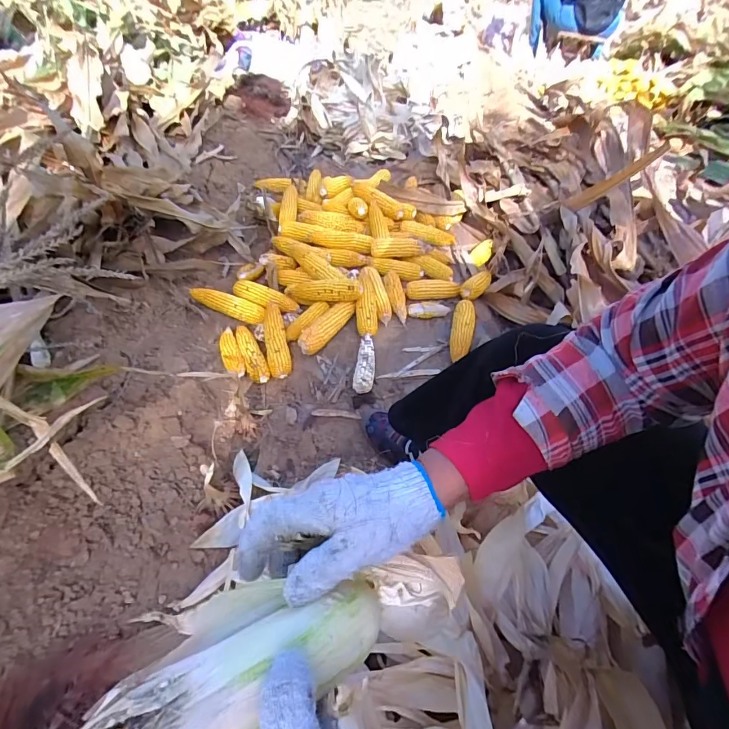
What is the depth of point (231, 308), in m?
1.073
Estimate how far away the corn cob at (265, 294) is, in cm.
112.0
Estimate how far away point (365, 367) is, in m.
0.987
